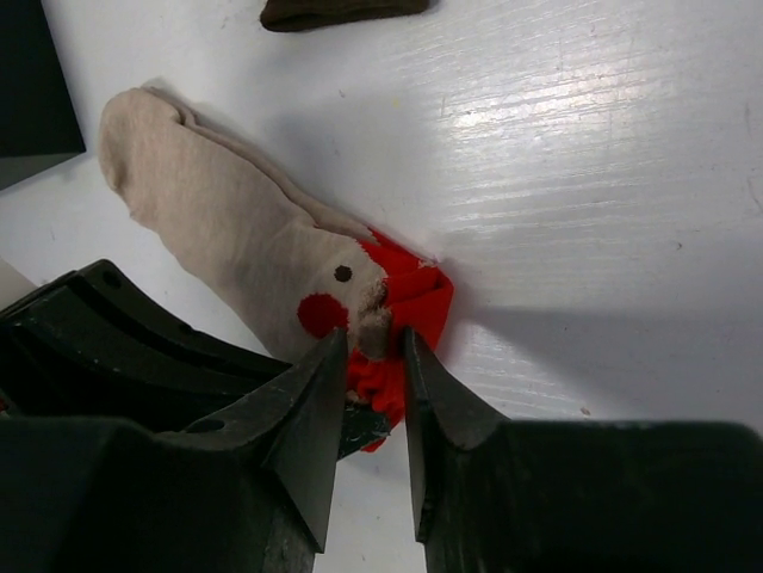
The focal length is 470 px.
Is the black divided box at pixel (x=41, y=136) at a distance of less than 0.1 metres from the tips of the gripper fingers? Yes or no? No
